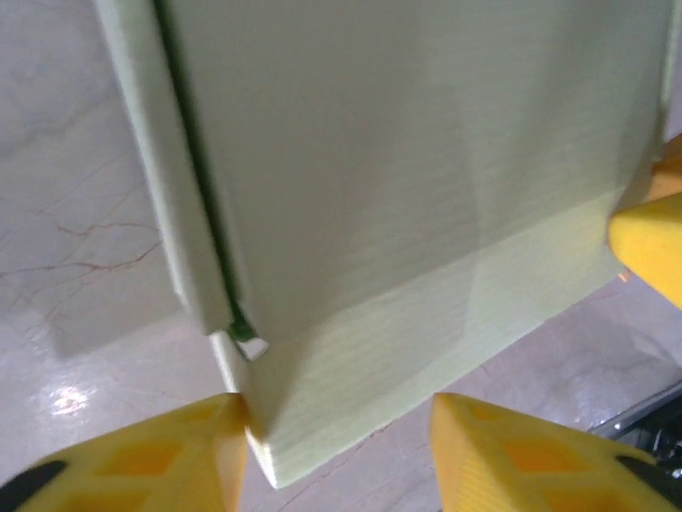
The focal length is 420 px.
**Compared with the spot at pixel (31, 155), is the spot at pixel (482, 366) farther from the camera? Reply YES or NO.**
YES.

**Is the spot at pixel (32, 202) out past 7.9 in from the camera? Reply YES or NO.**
NO.

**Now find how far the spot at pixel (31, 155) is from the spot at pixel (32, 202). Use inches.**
0.4 in.

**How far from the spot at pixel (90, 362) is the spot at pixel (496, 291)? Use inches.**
4.2 in.

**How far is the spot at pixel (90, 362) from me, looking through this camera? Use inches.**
4.3 in.

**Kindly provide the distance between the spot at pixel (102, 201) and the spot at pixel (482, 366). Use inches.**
6.5 in.

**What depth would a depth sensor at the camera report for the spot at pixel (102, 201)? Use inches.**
4.0 in.

